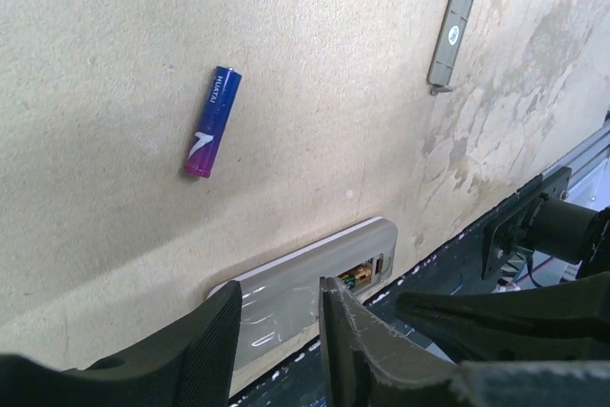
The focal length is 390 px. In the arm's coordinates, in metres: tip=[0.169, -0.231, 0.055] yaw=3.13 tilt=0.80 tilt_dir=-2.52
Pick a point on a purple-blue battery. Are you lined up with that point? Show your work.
Purple-blue battery: pixel (227, 80)
Going straight down, the gripper lands at: (222, 239)
Gap right in the image ≈ 0.001 m
Gap up in the image ≈ 0.071 m
Image right, in the arm's axes = (cos(yaw), sin(yaw)) = (cos(3.13), sin(3.13)) = (-1.000, 0.012)
Image up, in the arm's axes = (-sin(yaw), cos(yaw)) = (-0.012, -1.000)
Move = gap right × image right + gap up × image up = 0.001 × (-1.000, 0.012) + 0.071 × (-0.012, -1.000) = (-0.002, -0.071) m
Target = tip + move = (0.169, -0.231) + (-0.002, -0.071) = (0.167, -0.302) m
Distance to move = √((-0.002)² + (-0.071)²) = 0.071 m
Lined up (within 0.02 m)? 0.071 ≥ 0.02, so no
